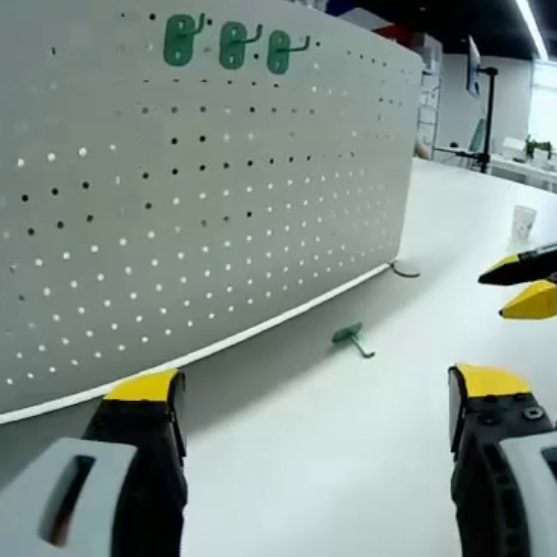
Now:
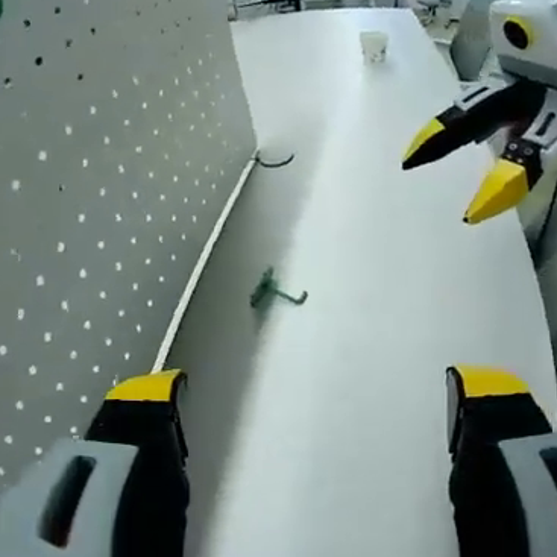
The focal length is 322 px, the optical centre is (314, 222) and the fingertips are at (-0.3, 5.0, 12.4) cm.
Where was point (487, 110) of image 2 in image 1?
[556, 257]
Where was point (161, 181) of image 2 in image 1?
[308, 233]
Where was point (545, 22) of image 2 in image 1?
out of view
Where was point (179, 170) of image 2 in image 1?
[323, 235]
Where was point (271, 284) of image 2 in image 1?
[354, 336]
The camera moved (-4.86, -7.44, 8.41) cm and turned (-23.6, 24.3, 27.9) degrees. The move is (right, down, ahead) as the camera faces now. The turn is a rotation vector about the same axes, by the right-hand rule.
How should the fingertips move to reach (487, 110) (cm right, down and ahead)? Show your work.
In image 1: (556, 257)
Lens distortion: too large to triangulate
Estimated depth ≈ 22.1 cm
Right of the camera ≈ 14.0 cm
Down from the camera ≈ -9.1 cm
Offset = (right, down, depth) − fingertips = (14.0, -9.1, 22.1) − (-0.3, 5.0, 12.4) = (14.3, -14.1, 9.7) cm
Between the fingers? no
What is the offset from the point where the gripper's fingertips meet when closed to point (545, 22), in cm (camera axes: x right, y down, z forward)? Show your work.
In image 1: out of view, so can't triangulate
Estimated depth ≈ 13.9 cm
Right of the camera ≈ 15.3 cm
Down from the camera ≈ -13.3 cm
Offset = (right, down, depth) − fingertips = (15.3, -13.3, 13.9) − (-0.3, 5.0, 12.4) = (15.6, -18.3, 1.5) cm
Between the fingers? no
